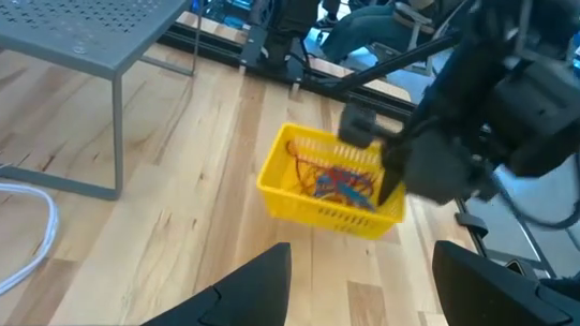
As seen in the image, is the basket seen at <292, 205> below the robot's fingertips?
no
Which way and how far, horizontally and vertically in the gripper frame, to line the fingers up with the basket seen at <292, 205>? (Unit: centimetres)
left by 5.9 cm, then down by 8.3 cm
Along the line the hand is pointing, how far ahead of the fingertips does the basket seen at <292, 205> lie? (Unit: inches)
~10.1 in
